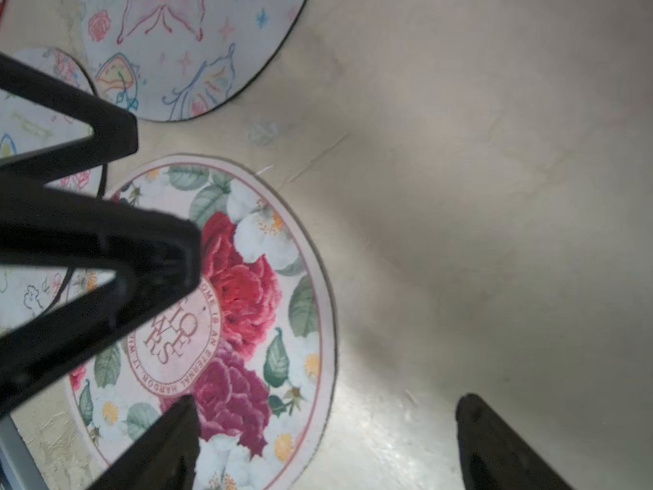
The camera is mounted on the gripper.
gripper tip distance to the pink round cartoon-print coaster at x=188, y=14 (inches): 8
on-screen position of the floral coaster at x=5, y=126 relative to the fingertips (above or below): above
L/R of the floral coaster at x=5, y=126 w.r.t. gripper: left
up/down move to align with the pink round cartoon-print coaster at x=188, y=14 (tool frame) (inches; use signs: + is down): -4
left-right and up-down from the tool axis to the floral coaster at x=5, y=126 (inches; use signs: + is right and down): -9, -2
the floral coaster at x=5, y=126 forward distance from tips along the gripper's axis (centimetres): 18
